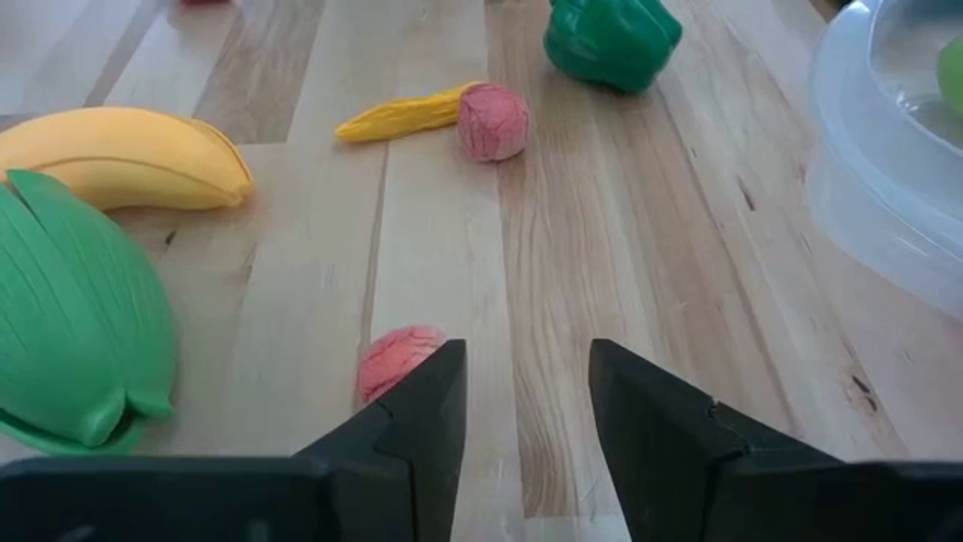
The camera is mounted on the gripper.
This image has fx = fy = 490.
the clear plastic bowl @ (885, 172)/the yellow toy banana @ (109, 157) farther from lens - The yellow toy banana.
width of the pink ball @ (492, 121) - 0.03m.
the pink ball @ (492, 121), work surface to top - 0.02m.
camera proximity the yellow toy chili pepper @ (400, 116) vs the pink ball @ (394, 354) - The pink ball.
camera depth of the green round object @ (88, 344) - 0.12m.
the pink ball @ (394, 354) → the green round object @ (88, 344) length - 0.07m.
